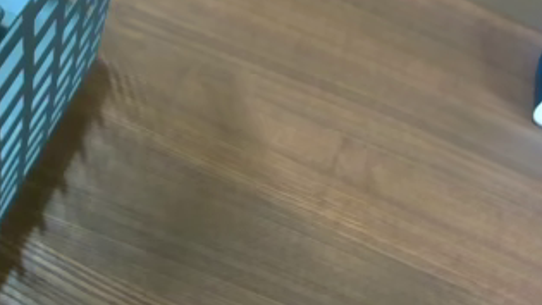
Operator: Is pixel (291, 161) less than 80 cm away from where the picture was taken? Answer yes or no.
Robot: Yes
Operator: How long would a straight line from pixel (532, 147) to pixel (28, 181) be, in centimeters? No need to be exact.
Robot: 51 cm
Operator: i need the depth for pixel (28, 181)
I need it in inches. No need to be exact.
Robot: 17 in
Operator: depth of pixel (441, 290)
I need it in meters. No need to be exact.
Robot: 0.50 m
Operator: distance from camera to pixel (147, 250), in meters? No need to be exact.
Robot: 0.43 m
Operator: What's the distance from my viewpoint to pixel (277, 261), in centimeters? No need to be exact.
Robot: 47 cm
